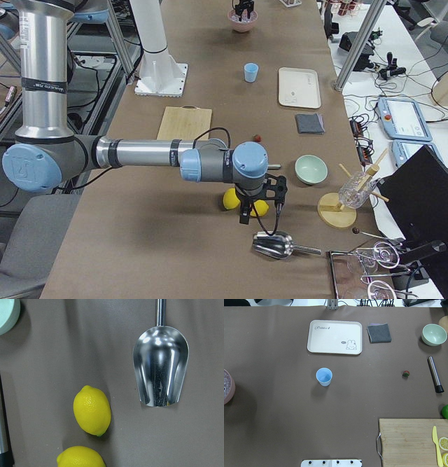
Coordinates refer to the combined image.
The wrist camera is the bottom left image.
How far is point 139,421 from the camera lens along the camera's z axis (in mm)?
354

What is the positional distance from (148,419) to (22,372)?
278mm

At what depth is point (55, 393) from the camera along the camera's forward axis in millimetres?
375

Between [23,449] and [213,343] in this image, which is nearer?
[213,343]

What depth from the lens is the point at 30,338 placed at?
15.14 inches

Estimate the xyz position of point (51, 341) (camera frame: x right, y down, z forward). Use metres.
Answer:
(-0.126, -0.087, 0.379)

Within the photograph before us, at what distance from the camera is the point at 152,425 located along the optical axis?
1.151 feet

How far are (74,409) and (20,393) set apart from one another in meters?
0.141

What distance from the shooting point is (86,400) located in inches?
12.11

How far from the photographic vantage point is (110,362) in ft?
1.196

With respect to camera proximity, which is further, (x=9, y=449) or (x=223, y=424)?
(x=9, y=449)

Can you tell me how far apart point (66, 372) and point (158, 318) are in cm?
20.5

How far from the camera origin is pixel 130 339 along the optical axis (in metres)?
0.362

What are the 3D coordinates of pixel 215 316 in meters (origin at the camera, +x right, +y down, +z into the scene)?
(0.200, -0.128, 0.344)

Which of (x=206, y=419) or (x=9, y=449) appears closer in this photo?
(x=206, y=419)

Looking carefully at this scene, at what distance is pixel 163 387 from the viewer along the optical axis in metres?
0.330

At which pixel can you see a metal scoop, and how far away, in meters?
(161,368), 0.325 meters

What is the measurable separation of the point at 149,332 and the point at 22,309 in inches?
10.76
